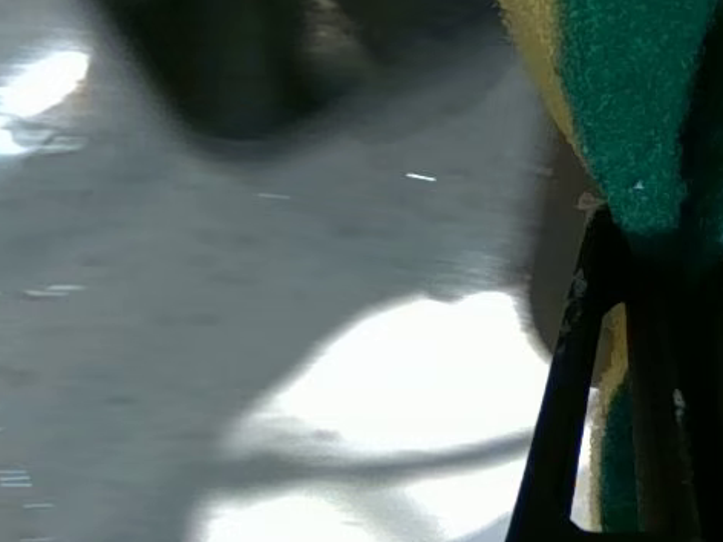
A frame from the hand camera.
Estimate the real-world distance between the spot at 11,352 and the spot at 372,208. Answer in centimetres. 7.1 cm
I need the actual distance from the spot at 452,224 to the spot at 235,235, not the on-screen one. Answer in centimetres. 4.2 cm
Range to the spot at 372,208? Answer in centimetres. 20.1 cm
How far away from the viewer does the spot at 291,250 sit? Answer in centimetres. 20.2 cm
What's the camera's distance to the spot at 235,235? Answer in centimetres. 20.0 cm
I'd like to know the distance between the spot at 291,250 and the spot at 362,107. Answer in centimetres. 3.1 cm
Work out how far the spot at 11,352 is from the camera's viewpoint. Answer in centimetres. 20.3 cm
